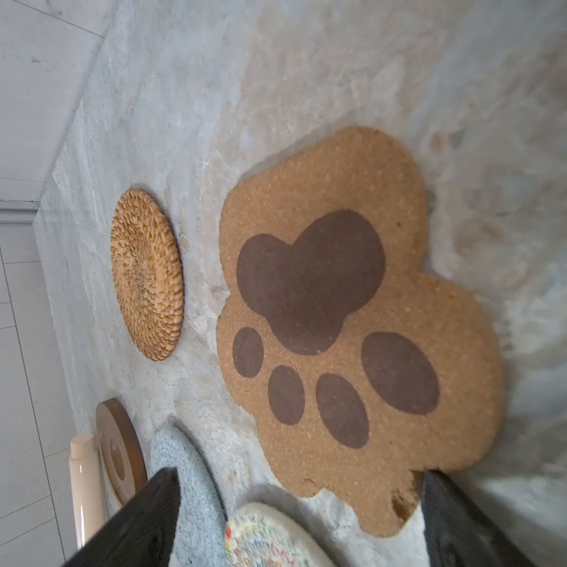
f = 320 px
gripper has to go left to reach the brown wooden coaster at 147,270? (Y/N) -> Y
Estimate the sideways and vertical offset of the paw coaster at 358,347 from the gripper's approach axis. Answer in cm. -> Right 2.2 centimeters, up 3.2 centimeters
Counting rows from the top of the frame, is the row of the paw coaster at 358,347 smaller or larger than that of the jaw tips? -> Smaller
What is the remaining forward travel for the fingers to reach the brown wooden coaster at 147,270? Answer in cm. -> Around 13.3 centimeters
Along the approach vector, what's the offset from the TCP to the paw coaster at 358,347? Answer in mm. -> Around 22 millimeters
